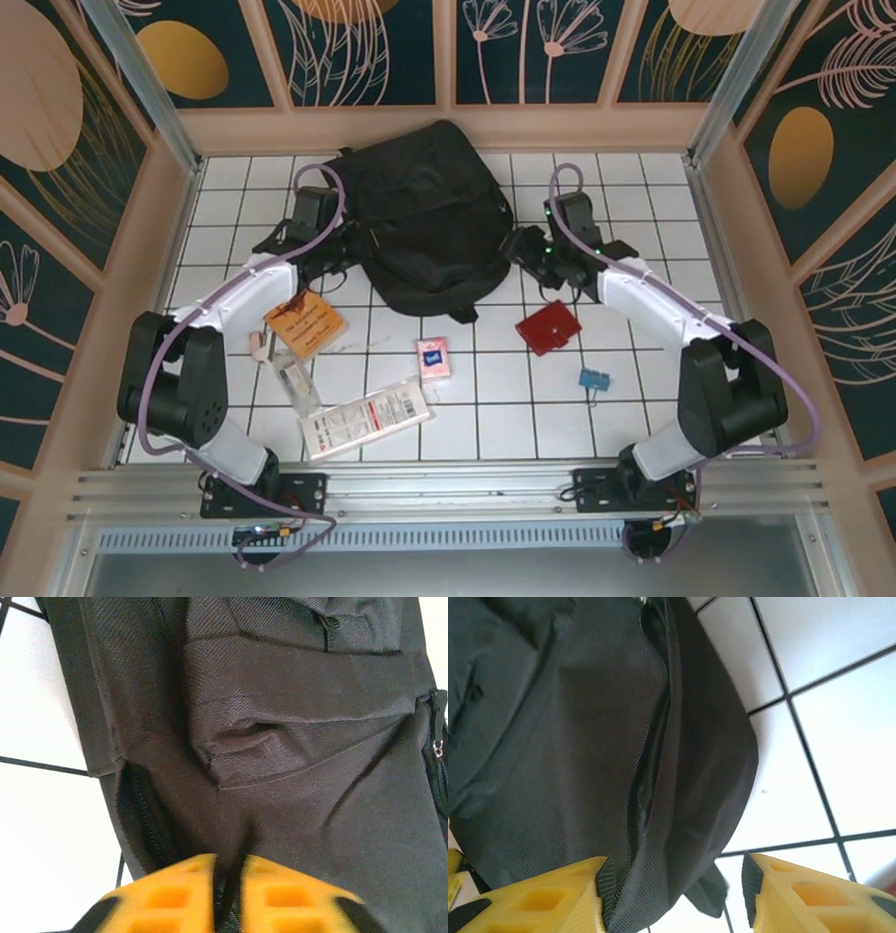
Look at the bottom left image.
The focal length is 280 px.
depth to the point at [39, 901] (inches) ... 6.5
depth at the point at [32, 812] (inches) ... 6.7
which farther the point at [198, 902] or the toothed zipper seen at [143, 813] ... toothed zipper seen at [143, 813]
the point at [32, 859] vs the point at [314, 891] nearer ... point at [314, 891]
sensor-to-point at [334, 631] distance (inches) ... 6.2
